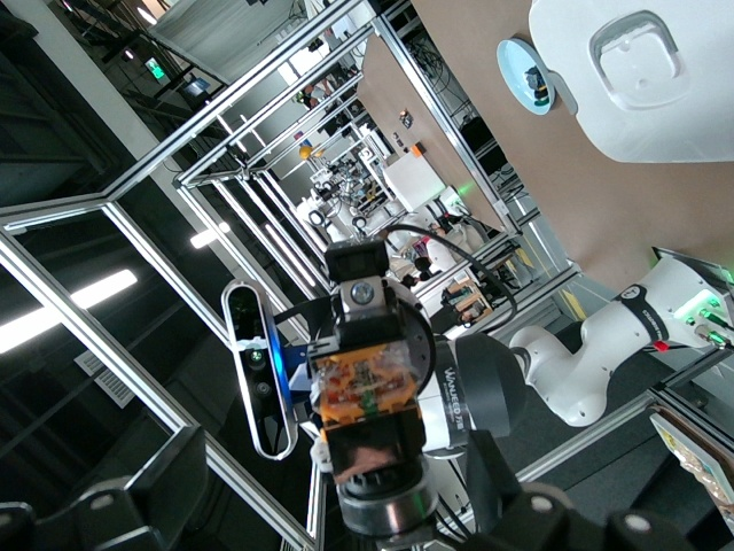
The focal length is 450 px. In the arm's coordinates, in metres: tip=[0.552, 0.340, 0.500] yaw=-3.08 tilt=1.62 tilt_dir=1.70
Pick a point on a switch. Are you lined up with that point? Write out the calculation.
Switch: pixel (364, 389)
Going straight down, the gripper lands at: (340, 439)
Error right in the image ≈ -0.014 m (measured parallel to the ground, though from here the point appears right of the landing spot)
Error up in the image ≈ 0.009 m
Image right, in the arm's axes = (cos(yaw), sin(yaw)) = (cos(-3.08), sin(-3.08)) = (-0.998, -0.062)
Image up, in the arm's axes = (-sin(yaw), cos(yaw)) = (0.062, -0.998)
Move = error right × image right + error up × image up = -0.014 × (-0.998, -0.062) + 0.009 × (0.062, -0.998) = (0.015, -0.008) m
New position = tip + move = (0.552, 0.340) + (0.015, -0.008) = (0.567, 0.332) m
Distance to move = √(0.015² + (-0.008)²) = 0.017 m
Lined up (within 0.02 m)? 0.017 < 0.02, so yes
